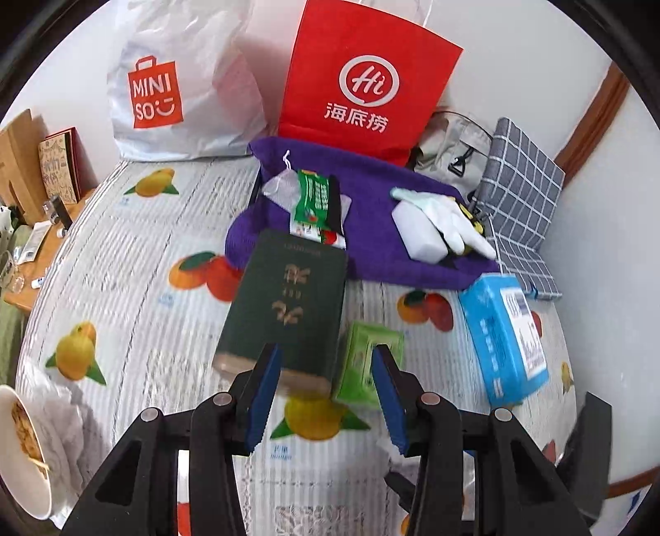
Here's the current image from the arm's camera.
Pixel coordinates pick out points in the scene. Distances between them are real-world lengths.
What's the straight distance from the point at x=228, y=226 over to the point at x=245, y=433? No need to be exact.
Around 25 centimetres, point to point.
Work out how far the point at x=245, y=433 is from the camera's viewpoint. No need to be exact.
Its depth is about 6 centimetres.
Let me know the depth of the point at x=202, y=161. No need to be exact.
Roughly 31 centimetres from the viewpoint.
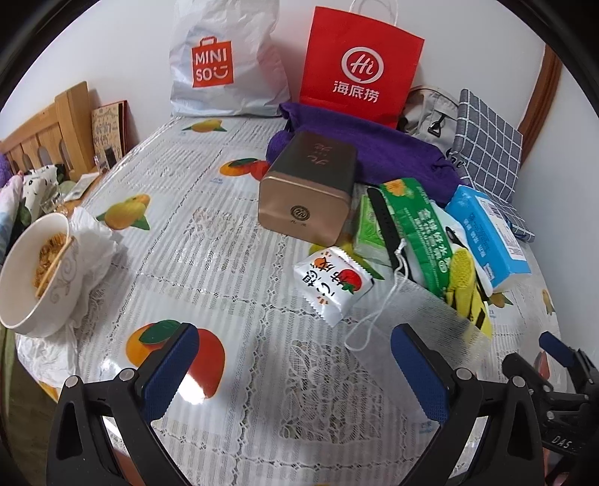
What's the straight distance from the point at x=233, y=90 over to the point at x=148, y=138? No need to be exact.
Around 18 centimetres, point to point.
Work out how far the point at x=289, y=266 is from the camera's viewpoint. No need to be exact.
Its depth is about 21 centimetres.
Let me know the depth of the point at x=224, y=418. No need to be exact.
Roughly 12 centimetres from the viewpoint.
